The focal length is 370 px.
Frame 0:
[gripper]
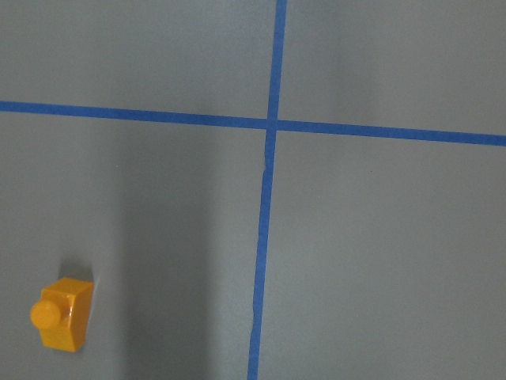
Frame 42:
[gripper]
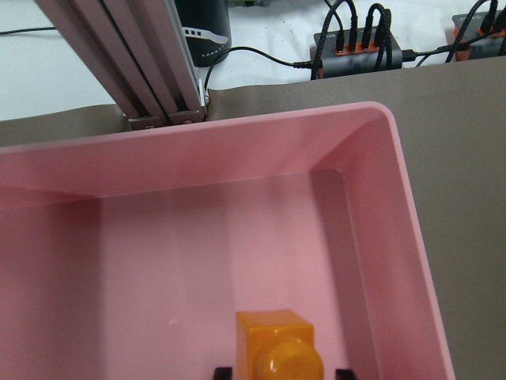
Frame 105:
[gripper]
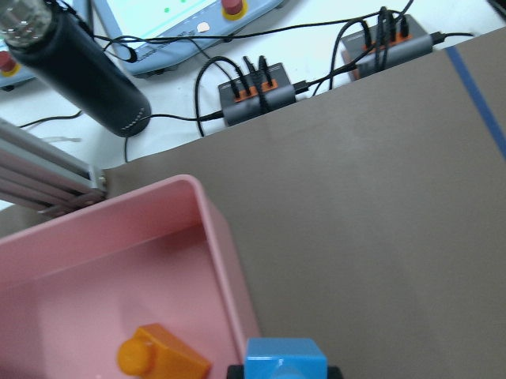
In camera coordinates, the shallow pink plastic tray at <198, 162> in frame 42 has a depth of 269 millimeters.
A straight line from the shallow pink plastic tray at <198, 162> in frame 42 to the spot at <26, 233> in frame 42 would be 165 millimeters long.
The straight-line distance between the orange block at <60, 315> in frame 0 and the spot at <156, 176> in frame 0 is 150 millimeters.
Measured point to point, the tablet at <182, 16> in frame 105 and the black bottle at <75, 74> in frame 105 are 202 millimeters apart.
